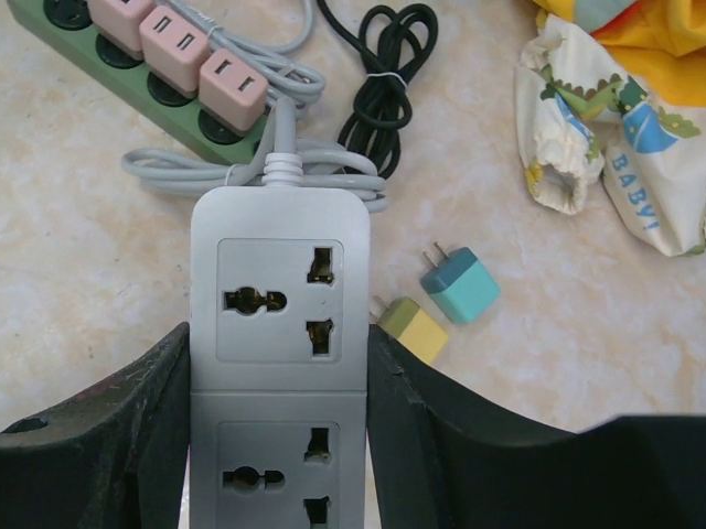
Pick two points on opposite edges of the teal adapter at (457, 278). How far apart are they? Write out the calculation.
True span ≈ 4.4 cm
Edges: (432, 300), (478, 261)
Apparent span = √((478 − 432)² + (300 − 261)²) = 60 px
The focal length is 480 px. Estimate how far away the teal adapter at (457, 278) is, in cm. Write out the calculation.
Depth = focal length × true span ÷ apparent span = 480 × 4.4 ÷ 60 = 35.2 cm
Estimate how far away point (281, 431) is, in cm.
12.6
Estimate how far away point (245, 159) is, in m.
0.338
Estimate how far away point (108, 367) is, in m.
0.324
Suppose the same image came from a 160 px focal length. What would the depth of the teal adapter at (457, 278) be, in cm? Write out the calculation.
Depth = focal length × true span ÷ apparent span = 160 × 4.4 ÷ 60 = 11.7 cm
